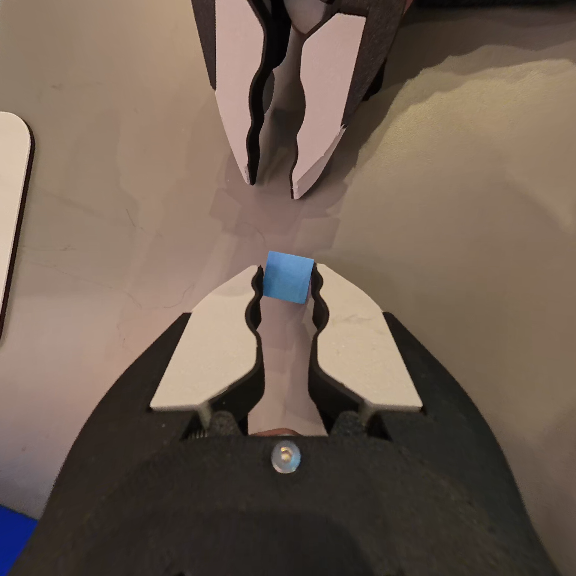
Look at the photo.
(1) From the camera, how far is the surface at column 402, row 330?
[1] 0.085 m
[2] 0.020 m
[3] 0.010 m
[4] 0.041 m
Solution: [1] 0.085 m
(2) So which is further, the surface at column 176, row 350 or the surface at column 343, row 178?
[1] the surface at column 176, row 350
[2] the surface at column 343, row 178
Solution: [2] the surface at column 343, row 178
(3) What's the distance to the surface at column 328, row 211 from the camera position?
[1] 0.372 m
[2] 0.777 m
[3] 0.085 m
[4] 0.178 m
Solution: [4] 0.178 m
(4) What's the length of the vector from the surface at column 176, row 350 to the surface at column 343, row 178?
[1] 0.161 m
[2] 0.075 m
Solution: [1] 0.161 m
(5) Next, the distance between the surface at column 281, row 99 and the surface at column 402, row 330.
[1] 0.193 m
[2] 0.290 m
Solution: [1] 0.193 m
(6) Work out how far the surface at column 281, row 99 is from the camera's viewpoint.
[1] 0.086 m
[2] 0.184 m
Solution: [2] 0.184 m
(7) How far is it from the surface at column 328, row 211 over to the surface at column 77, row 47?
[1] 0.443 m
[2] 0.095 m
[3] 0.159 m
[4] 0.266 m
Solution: [4] 0.266 m
